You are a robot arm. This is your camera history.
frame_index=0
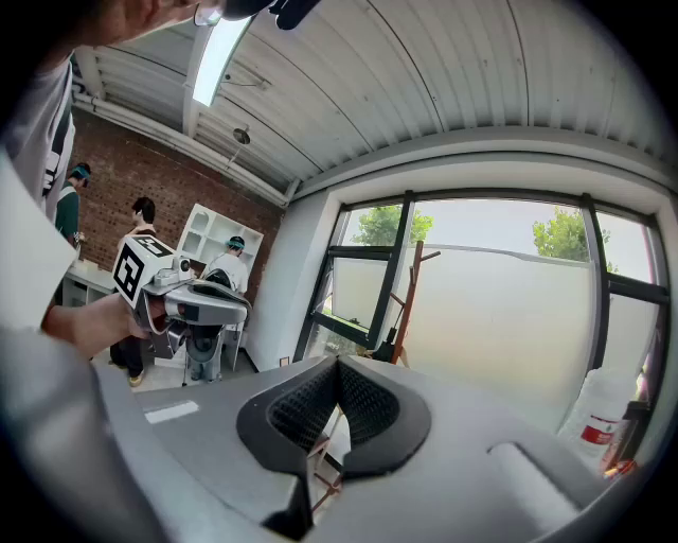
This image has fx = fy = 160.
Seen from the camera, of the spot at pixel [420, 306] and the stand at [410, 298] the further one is the spot at pixel [420, 306].
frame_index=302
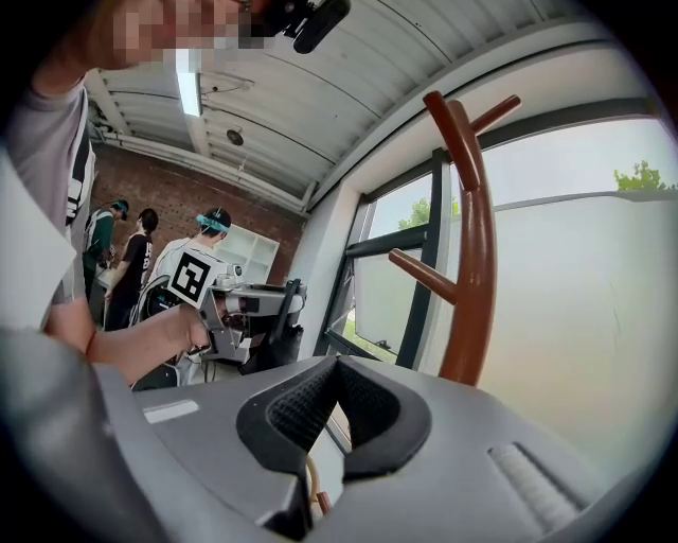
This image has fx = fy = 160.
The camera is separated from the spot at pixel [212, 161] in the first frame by 1.5m.
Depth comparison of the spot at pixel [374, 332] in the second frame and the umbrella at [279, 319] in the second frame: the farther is the spot at pixel [374, 332] in the second frame.
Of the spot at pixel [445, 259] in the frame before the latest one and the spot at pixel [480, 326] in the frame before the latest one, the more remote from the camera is the spot at pixel [445, 259] in the frame before the latest one.
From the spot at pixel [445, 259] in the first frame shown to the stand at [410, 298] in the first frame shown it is 0.8m.
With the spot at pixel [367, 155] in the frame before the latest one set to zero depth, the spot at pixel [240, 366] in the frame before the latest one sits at 0.4m.
